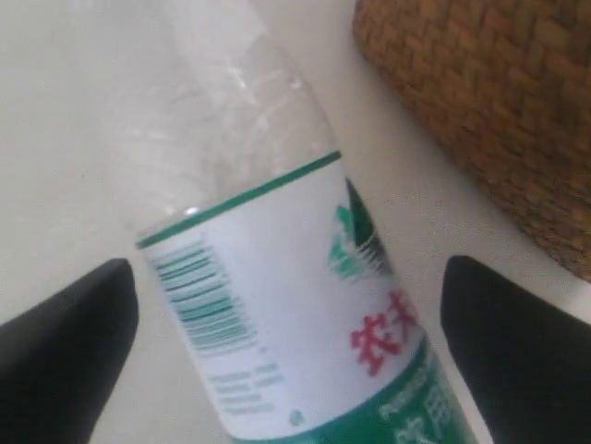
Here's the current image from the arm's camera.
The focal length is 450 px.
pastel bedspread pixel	Pastel bedspread not visible
bottle position in the image	(277, 305)
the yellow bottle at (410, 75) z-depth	Yellow bottle not found
